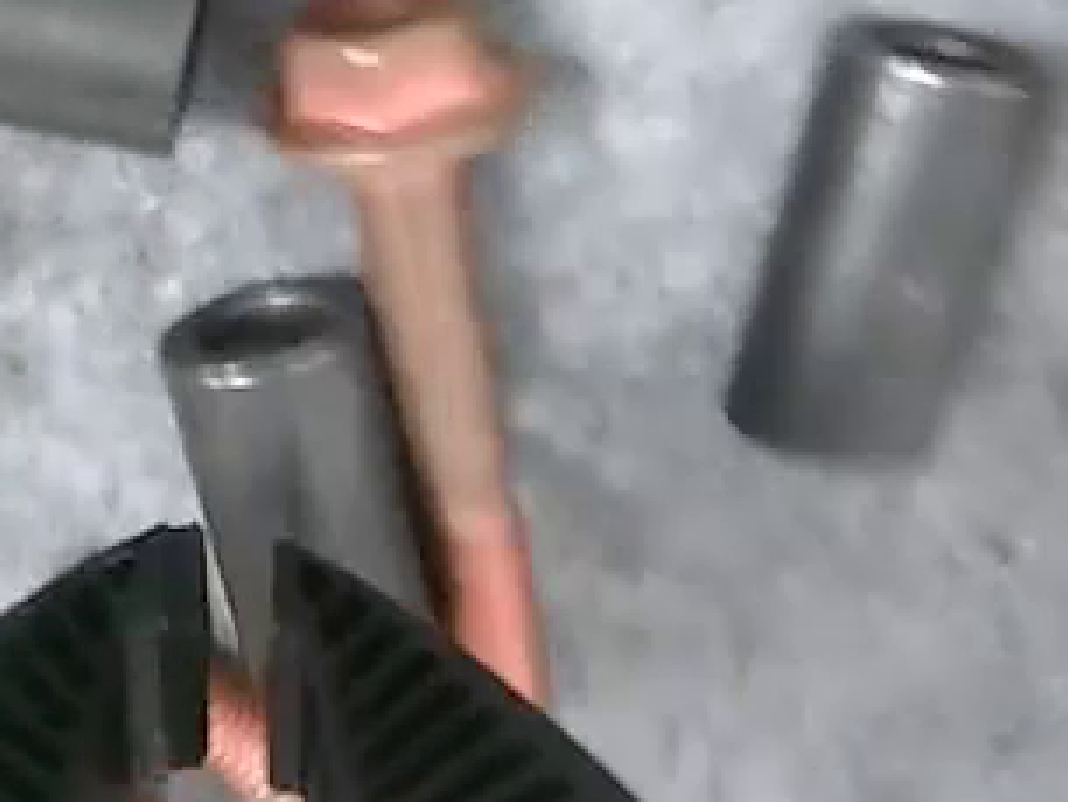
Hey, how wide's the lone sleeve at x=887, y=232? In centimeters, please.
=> About 2 cm, judging by the image.
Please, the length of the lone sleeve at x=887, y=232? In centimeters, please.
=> Estimated 4 cm.
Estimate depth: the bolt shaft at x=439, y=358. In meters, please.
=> It's about 0.13 m away.
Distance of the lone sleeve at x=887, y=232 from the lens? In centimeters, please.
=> Its depth is about 13 cm.
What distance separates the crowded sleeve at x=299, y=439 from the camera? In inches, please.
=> 5 in or so.
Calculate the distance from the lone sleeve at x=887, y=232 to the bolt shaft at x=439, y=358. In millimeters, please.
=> 37 mm or so.
